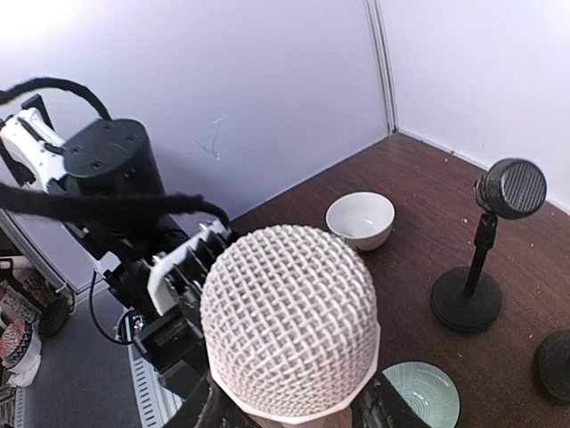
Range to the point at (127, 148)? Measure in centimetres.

15.5 centimetres

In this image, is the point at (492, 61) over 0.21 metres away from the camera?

yes

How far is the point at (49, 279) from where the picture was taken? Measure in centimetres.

56.8 centimetres

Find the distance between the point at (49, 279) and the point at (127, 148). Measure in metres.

0.678 metres

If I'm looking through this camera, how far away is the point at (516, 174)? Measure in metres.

0.153 metres

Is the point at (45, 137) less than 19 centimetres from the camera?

no

